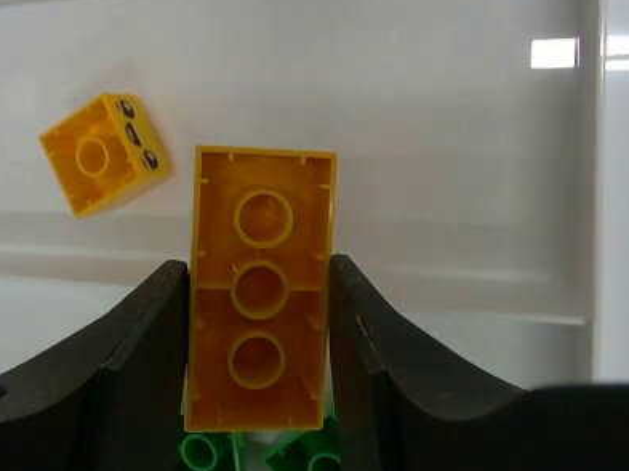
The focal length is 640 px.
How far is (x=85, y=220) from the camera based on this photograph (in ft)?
0.775

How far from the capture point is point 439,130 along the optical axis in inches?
7.53

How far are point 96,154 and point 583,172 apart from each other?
0.150 metres

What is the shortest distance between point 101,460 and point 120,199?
0.151 m

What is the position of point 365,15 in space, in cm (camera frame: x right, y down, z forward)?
(1.6, -6.8, 19.1)

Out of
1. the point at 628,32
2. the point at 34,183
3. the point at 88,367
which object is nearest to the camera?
the point at 88,367

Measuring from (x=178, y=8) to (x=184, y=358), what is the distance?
0.428ft

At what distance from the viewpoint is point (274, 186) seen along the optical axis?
0.142 m

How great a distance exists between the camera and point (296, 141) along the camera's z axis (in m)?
0.205

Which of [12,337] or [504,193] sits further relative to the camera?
[12,337]

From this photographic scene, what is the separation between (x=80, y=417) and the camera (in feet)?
0.218

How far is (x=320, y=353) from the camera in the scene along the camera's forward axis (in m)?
0.143

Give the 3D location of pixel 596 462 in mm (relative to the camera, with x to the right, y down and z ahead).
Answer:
(14, 11, 32)

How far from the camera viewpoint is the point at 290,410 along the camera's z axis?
143 millimetres

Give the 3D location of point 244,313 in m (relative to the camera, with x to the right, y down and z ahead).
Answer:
(-0.015, 0.016, 0.136)

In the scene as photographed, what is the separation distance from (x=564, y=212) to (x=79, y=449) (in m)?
0.155

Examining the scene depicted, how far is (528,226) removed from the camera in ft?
0.619

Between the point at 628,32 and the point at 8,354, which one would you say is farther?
the point at 8,354

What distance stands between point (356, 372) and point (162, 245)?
0.150 m

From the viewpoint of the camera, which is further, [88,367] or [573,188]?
[573,188]

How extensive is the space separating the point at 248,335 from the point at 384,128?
0.089 m

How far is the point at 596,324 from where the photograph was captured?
185mm

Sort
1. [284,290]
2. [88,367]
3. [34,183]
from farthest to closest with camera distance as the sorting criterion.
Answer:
[34,183] > [284,290] > [88,367]
